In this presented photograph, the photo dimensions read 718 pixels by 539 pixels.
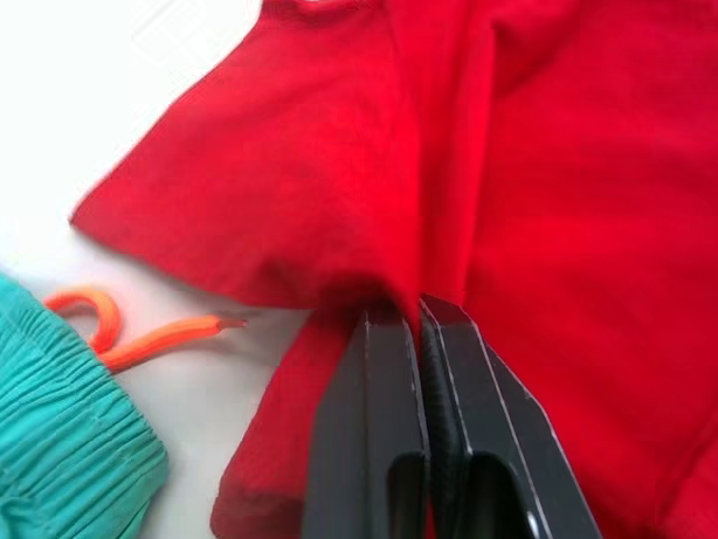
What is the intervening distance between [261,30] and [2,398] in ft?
0.48

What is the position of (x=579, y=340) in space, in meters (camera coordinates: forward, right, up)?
(0.095, 0.046, -0.015)

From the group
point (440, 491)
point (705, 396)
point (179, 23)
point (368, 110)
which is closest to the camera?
point (440, 491)

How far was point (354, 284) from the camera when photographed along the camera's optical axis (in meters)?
0.08

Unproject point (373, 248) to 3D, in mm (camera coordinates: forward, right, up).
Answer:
(86, 3, 4)

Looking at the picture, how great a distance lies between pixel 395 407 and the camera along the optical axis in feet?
0.20

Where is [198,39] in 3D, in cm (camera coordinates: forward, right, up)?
(20.7, -7.3, 10.4)

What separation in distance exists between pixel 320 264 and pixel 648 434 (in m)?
0.07

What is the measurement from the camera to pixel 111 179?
14.5 centimetres

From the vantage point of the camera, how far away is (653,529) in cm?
7.5

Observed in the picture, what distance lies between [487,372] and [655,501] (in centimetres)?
4.1

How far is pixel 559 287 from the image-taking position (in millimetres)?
101

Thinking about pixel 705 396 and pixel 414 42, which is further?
pixel 414 42

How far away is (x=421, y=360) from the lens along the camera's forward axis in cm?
7.5

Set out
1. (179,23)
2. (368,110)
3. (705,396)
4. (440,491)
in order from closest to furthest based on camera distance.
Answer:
(440,491), (705,396), (368,110), (179,23)

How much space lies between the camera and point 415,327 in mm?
77

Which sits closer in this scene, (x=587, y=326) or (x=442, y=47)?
(x=587, y=326)

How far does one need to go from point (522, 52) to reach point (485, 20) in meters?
0.01

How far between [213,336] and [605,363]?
9.1 centimetres

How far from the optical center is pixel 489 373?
0.07m

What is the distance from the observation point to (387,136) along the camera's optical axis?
115mm

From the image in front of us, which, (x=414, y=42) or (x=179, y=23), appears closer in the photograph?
(x=414, y=42)
